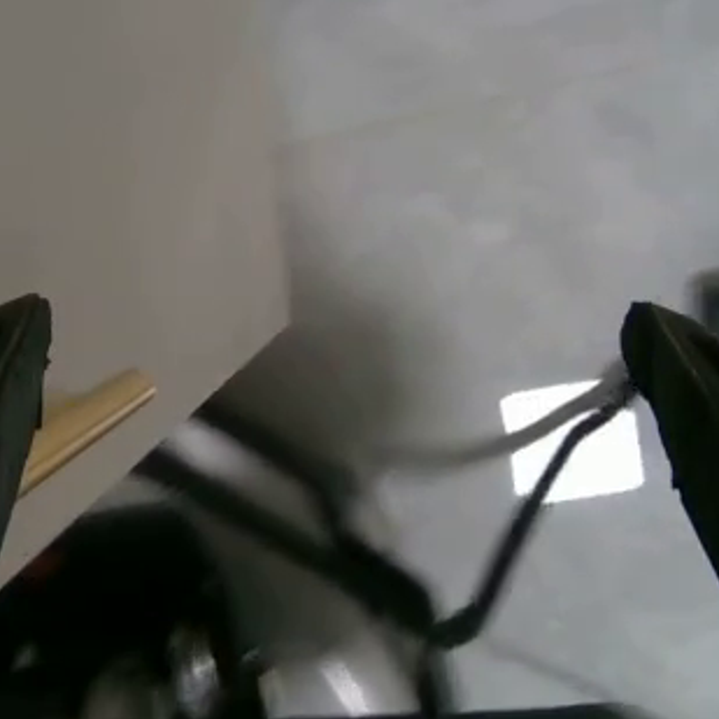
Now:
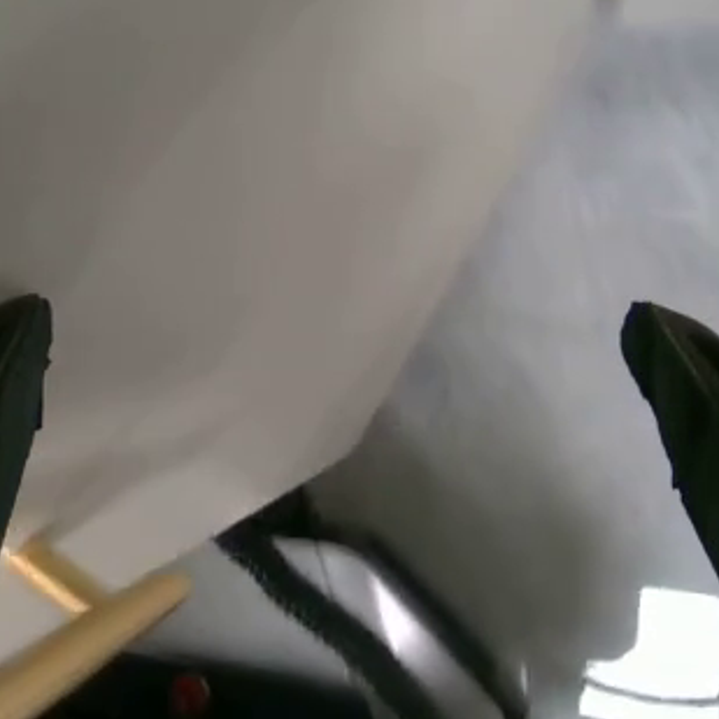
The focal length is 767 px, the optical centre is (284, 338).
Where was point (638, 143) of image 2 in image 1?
out of view
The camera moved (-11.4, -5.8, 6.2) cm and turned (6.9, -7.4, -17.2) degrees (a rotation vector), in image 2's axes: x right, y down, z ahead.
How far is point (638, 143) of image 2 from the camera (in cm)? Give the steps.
In image 1: out of view, so can't triangulate
Depth ≈ 69.1 cm
